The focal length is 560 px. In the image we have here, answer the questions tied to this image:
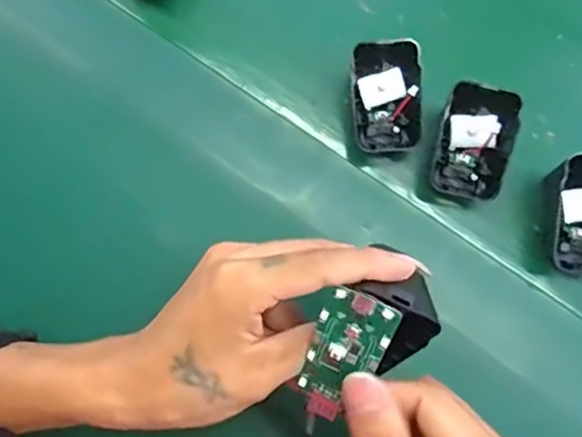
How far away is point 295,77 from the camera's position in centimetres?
39.2

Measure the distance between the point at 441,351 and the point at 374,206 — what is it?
92mm

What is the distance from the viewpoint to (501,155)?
360mm

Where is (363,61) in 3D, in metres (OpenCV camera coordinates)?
(0.046, -0.100, 0.353)

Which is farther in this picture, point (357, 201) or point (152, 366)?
point (357, 201)

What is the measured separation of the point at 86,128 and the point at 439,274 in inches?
11.46

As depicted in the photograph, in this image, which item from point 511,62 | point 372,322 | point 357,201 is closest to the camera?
point 372,322

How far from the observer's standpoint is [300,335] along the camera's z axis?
27.1 centimetres

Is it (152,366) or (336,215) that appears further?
(336,215)

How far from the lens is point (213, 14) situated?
39.5 cm

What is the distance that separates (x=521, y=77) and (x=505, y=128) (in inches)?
2.52

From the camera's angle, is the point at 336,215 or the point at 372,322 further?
the point at 336,215

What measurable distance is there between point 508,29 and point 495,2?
2.3 centimetres

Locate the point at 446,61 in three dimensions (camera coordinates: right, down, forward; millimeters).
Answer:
(109, -111, 399)

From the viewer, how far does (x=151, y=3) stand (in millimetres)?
400

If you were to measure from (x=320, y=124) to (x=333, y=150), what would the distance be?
2.4cm

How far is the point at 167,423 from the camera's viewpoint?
26.7cm

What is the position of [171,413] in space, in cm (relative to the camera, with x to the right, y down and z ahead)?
(-5.5, 8.9, 26.2)

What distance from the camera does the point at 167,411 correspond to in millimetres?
261

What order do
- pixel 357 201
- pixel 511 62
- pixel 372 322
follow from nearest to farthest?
pixel 372 322
pixel 357 201
pixel 511 62

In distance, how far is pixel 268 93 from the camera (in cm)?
38.7

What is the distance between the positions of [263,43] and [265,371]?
9.28 inches

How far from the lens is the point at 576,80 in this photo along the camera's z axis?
0.401 m
